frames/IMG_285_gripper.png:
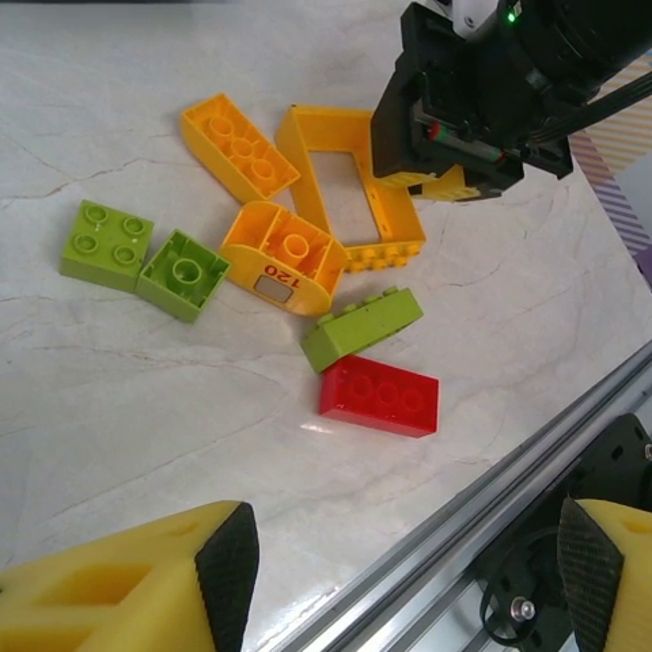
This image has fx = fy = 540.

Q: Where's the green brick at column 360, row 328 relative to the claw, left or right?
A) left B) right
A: A
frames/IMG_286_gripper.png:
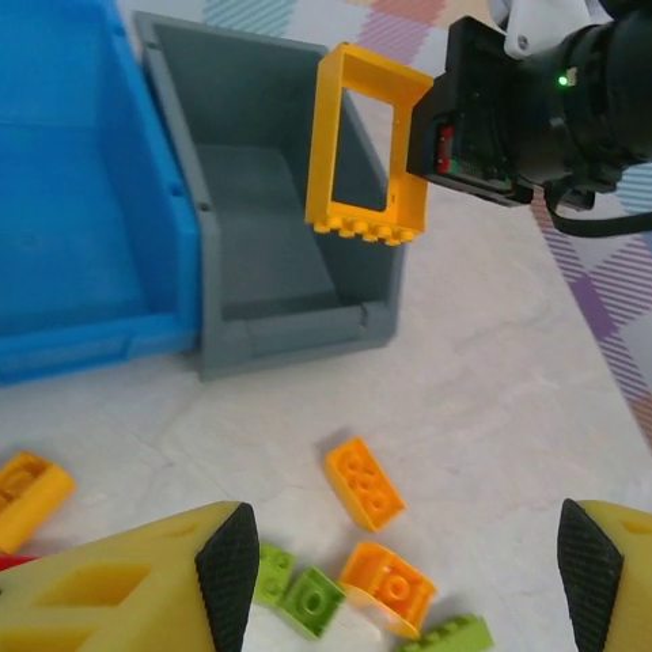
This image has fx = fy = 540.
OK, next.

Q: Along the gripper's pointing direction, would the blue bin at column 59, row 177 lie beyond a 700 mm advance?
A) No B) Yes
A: A
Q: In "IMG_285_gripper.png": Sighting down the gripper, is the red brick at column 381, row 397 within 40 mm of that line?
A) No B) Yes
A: A
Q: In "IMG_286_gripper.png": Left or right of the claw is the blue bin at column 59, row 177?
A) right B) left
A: B
